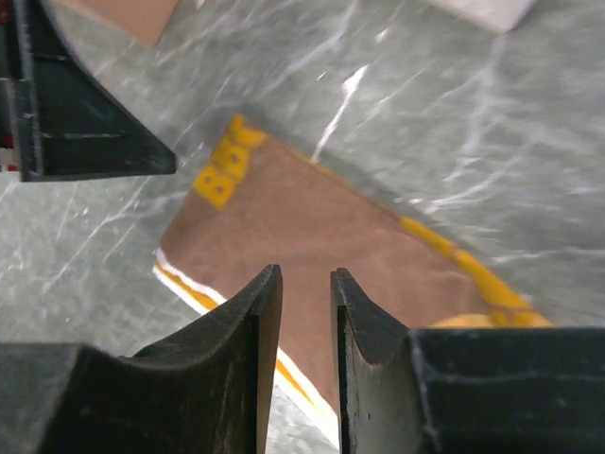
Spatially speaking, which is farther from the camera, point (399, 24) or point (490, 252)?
point (399, 24)

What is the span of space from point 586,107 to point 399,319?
15.8cm

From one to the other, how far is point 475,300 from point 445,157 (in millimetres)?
89

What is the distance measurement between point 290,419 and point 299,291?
0.289 ft

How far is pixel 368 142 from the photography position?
27.6cm

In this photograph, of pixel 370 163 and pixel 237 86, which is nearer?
pixel 370 163

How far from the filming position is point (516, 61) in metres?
0.239

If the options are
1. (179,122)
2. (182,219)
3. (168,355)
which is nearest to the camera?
(168,355)

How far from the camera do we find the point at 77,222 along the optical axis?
0.403 meters

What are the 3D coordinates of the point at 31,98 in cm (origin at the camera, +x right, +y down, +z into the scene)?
(-13.2, -6.2, 20.4)

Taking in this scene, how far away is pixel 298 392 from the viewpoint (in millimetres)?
265

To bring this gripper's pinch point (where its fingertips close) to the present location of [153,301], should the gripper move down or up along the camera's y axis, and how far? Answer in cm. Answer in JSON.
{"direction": "down", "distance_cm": 4.4}

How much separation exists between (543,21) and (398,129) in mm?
104

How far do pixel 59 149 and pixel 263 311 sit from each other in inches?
7.01

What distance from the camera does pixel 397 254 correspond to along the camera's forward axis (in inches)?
9.41

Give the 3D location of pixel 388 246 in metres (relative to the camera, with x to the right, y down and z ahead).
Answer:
(0.051, 0.011, 0.243)

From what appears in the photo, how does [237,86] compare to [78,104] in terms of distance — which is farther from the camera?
[237,86]

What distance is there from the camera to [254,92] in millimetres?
325

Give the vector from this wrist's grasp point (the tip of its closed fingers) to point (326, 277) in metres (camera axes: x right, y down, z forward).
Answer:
(0.014, 0.014, 0.112)

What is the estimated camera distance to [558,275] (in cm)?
21.6

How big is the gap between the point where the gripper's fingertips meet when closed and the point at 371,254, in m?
0.106

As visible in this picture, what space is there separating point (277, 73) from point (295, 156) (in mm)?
82

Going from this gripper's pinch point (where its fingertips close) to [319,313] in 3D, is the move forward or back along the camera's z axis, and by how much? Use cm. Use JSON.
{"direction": "forward", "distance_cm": 11.2}

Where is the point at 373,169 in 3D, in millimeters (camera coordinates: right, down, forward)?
(48, -38, 272)

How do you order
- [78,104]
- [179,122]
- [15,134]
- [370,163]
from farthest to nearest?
[179,122] → [370,163] → [78,104] → [15,134]

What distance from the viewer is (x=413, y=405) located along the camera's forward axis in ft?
0.118

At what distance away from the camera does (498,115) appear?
0.240 metres
